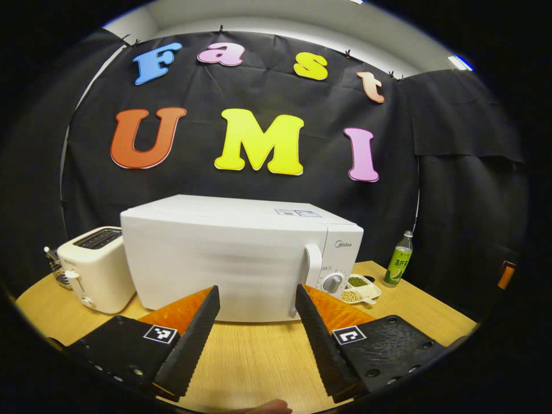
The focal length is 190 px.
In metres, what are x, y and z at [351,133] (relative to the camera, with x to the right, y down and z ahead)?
(0.376, -0.409, 0.783)

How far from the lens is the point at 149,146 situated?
0.565m

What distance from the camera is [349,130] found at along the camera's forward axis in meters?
0.780

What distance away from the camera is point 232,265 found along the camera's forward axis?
27.1 cm

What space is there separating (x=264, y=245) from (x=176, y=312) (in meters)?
0.193

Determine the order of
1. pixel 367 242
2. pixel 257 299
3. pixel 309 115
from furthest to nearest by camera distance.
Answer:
pixel 367 242 > pixel 309 115 > pixel 257 299

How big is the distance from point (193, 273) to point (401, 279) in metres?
0.706

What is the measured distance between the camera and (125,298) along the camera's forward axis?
0.248 meters

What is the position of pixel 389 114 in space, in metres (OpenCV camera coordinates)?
(0.705, -0.634, 0.828)

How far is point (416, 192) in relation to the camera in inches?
35.72

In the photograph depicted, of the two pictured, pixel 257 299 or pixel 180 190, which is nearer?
pixel 257 299

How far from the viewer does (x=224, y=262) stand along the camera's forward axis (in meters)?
0.267

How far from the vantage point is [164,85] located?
1.754ft

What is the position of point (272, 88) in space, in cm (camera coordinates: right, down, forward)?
(-0.4, -62.0, 68.1)

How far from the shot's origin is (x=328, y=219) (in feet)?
1.143

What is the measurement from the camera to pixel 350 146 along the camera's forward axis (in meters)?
0.790

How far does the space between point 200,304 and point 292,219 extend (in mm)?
240

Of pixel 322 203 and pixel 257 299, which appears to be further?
pixel 322 203

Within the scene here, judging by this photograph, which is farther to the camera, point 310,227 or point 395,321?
point 310,227

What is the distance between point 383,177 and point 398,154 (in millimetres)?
222

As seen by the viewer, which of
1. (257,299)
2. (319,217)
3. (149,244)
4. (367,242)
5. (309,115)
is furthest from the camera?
(367,242)

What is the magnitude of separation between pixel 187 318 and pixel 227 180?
0.651m

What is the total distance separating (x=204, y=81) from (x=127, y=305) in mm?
957
